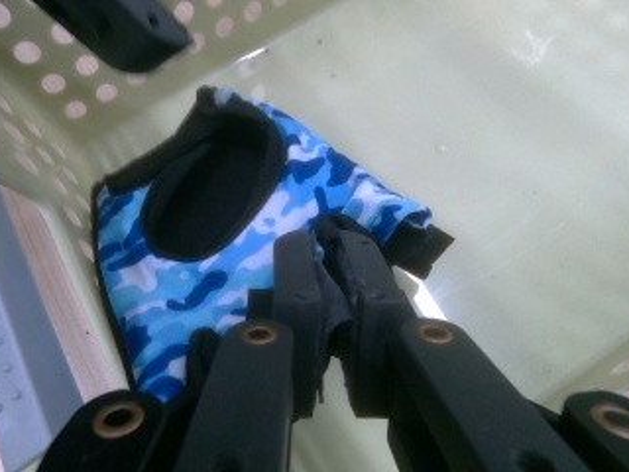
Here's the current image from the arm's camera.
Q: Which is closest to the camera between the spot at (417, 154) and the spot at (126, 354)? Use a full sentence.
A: Depth-wise, of the spot at (417, 154) and the spot at (126, 354), the nearer is the spot at (126, 354).
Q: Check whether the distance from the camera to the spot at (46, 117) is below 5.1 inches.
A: no
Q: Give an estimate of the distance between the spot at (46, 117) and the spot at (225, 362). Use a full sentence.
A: Measured in 3D, the distance from the spot at (46, 117) to the spot at (225, 362) is 6.5 inches.
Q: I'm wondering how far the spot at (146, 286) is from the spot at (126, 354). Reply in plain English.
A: Straight-line distance, the spot at (126, 354) to the spot at (146, 286): 0.7 inches.
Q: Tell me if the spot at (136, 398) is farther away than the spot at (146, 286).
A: no
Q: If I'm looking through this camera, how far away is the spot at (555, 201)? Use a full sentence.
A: Along the camera's viewing axis, the spot at (555, 201) is 7.0 inches out.
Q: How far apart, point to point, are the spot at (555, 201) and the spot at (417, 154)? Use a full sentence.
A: The actual distance between the spot at (555, 201) and the spot at (417, 154) is close to 2.2 inches.
